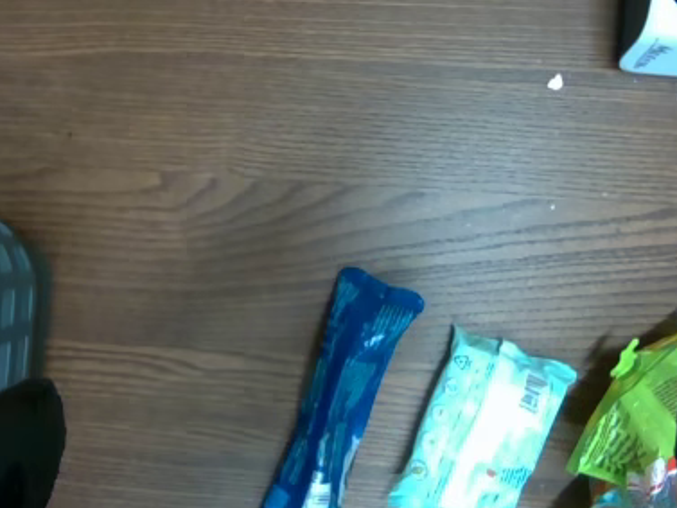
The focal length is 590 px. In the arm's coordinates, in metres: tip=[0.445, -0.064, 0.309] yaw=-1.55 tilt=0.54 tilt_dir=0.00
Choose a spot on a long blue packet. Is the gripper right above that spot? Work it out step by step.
Long blue packet: at (378, 309)
Going straight down, the gripper lands at: (353, 296)
Error right in the image ≈ 0.015 m
Error up in the image ≈ -0.008 m
Image right, in the arm's axes = (cos(yaw), sin(yaw)) = (cos(-1.55), sin(-1.55)) = (0.021, -1.000)
Image up, in the arm's axes = (-sin(yaw), cos(yaw)) = (1.000, 0.021)
Move = error right × image right + error up × image up = 0.015 × (0.021, -1.000) + (-0.008) × (1.000, 0.021) = (-0.008, -0.015) m
New position = tip + move = (0.445, -0.064) + (-0.008, -0.015) = (0.437, -0.079) m
Distance to move = √((-0.008)² + (-0.015)²) = 0.017 m
Lined up (within 0.02 m)? 0.017 < 0.02, so yes
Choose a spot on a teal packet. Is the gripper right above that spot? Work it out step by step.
Teal packet: at (500, 390)
Going straight down, the gripper lands at: (353, 296)
Error right in the image ≈ 0.095 m
Error up in the image ≈ -0.059 m
Image right, in the arm's axes = (cos(yaw), sin(yaw)) = (cos(-1.55), sin(-1.55)) = (0.021, -1.000)
Image up, in the arm's axes = (-sin(yaw), cos(yaw)) = (1.000, 0.021)
Move = error right × image right + error up × image up = 0.095 × (0.021, -1.000) + (-0.059) × (1.000, 0.021) = (-0.057, -0.096) m
New position = tip + move = (0.445, -0.064) + (-0.057, -0.096) = (0.388, -0.160) m
Distance to move = √((-0.057)² + (-0.096)²) = 0.112 m
Lined up (within 0.02 m)? 0.112 ≥ 0.02, so no
